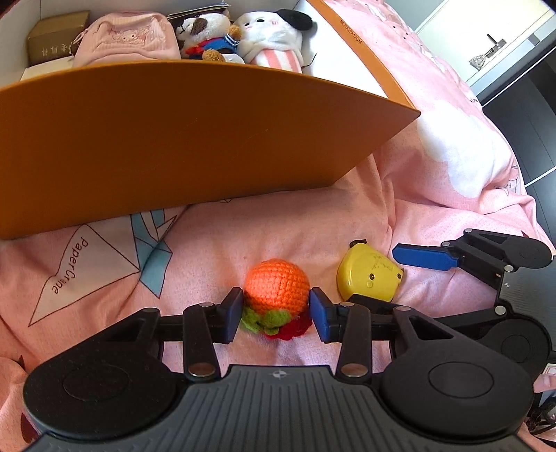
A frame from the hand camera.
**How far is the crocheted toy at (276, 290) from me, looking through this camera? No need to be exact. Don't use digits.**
Six inches

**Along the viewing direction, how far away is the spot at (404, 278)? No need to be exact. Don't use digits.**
Eight inches

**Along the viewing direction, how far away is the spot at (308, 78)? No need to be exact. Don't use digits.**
Four inches

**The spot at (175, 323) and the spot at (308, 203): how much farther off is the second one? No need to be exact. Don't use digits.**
Five inches

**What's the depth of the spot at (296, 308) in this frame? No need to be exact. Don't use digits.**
Six inches

